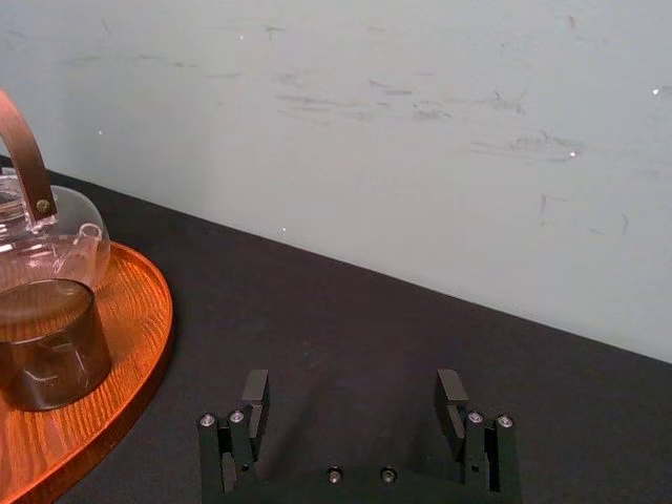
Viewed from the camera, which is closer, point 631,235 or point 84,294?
point 84,294

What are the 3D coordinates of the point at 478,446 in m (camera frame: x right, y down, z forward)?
(0.049, 0.066, 0.144)

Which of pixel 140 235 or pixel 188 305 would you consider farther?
pixel 140 235

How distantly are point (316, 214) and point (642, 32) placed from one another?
30.5 cm

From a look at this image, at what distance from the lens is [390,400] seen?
0.966ft

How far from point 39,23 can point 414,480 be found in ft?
2.19

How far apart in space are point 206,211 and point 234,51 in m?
0.20

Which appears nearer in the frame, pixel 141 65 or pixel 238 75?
pixel 238 75

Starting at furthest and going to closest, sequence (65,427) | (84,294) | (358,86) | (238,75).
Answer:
(238,75) → (358,86) → (84,294) → (65,427)

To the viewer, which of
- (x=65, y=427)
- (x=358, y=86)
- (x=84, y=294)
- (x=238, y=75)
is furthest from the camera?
(x=238, y=75)

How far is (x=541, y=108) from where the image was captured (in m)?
0.32

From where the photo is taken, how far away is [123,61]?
0.48 m

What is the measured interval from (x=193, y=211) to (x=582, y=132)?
0.43 meters

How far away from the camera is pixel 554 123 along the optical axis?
1.037 feet

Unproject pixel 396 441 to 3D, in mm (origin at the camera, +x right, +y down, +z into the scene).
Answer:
(37, 118, 266)

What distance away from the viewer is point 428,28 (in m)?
0.33

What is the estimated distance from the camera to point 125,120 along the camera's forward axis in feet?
1.71

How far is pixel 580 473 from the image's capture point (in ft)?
0.83

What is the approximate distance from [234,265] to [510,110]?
29.7 centimetres

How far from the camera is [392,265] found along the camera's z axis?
435mm

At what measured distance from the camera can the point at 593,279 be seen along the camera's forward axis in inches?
13.88

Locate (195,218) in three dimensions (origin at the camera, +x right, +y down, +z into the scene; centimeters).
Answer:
(-18.1, -5.0, 52.4)

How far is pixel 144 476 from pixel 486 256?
12.52 inches
